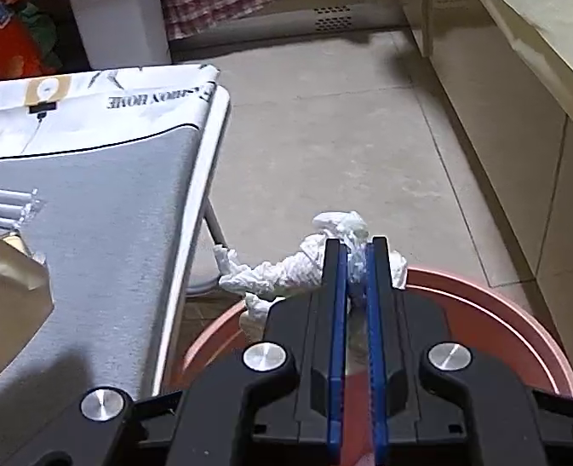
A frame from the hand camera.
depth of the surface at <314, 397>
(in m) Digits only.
0.079
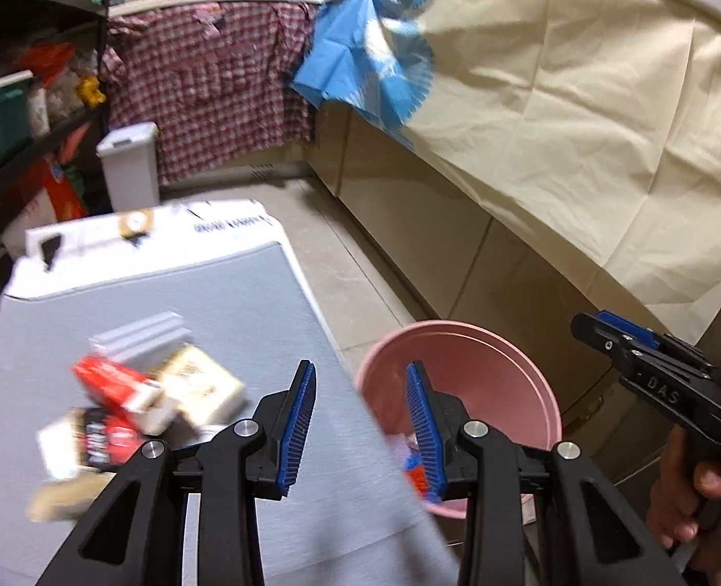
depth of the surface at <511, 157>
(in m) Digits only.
0.358
